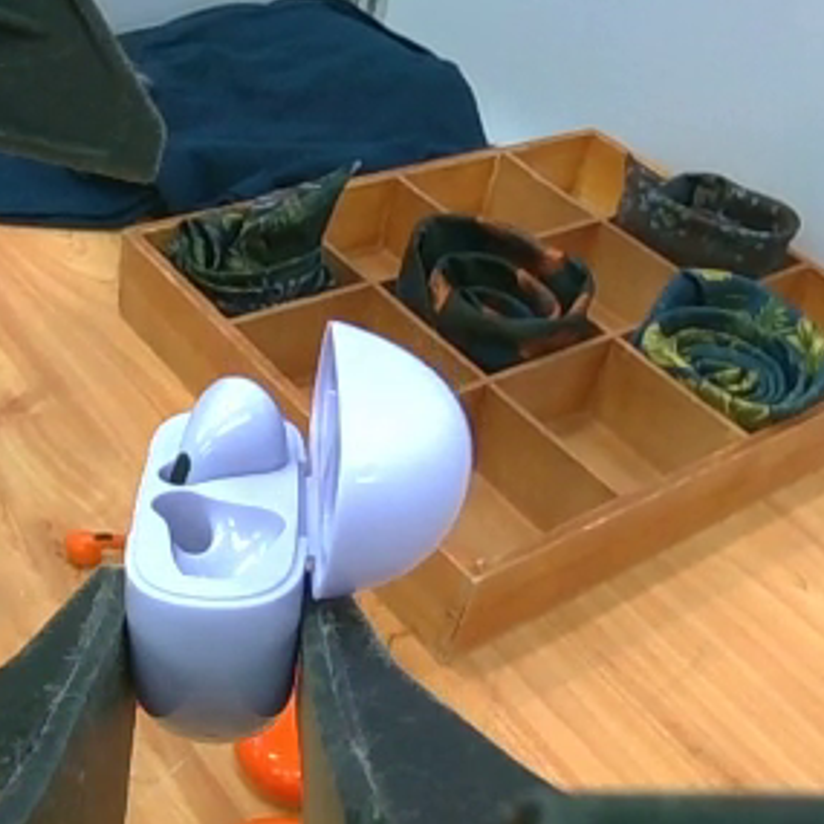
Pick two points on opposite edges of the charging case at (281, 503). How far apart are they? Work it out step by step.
Real size ≈ 4.7 cm
Edge pixels: (134, 659), (419, 359)
Apparent size = √((419 - 134)² + (659 - 359)²) = 414 px
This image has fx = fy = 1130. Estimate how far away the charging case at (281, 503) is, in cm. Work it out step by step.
Distance from the camera = focal length × real size / apparent size = 1130 × 4.7 / 414 = 12.8 cm
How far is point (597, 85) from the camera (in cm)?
74.7
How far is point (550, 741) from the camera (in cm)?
41.5
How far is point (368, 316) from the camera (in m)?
0.55
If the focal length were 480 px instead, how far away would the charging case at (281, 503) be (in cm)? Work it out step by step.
Distance from the camera = focal length × real size / apparent size = 480 × 4.7 / 414 = 5.4 cm
